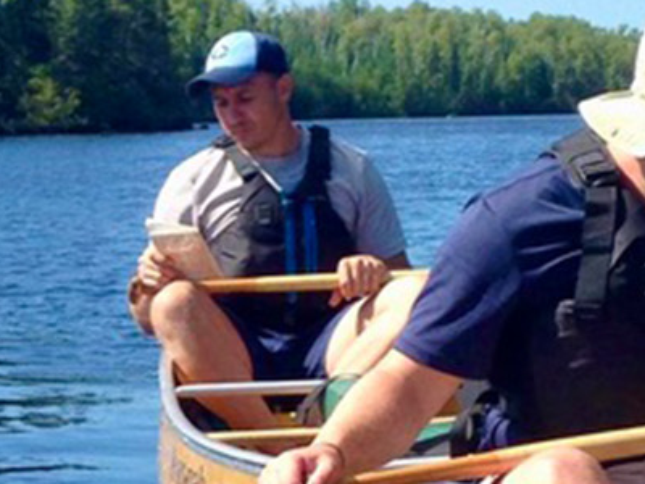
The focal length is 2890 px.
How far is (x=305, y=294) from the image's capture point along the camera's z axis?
8.55 meters

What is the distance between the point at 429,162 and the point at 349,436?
58347 millimetres

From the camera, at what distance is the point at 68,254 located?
27.9 m

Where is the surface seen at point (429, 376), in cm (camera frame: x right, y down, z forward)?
(18, 23, 496)

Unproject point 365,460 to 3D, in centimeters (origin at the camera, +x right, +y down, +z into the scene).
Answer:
(7, 37, 497)

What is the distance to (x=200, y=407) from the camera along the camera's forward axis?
850 centimetres

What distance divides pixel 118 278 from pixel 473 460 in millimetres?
18775

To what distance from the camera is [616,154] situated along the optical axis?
4917 mm

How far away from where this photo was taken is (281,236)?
28.2 ft

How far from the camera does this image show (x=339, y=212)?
8572 millimetres

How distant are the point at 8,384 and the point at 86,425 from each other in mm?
2099

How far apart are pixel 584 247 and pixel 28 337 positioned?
13.4 meters

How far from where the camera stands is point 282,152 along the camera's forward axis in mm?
8525

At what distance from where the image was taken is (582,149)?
4.99 m

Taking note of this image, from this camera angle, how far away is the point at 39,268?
25.5 m

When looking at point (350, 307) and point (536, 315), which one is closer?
point (536, 315)

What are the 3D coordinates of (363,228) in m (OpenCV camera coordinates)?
(0.12, -0.04, 8.65)

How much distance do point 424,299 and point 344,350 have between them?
9.69 ft

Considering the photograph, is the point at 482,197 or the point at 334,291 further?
the point at 334,291

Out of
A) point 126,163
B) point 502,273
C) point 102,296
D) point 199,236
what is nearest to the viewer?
point 502,273

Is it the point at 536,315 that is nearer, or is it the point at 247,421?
the point at 536,315

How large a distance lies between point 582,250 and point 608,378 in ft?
0.92

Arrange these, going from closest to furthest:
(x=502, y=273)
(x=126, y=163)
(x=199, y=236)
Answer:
(x=502, y=273) → (x=199, y=236) → (x=126, y=163)
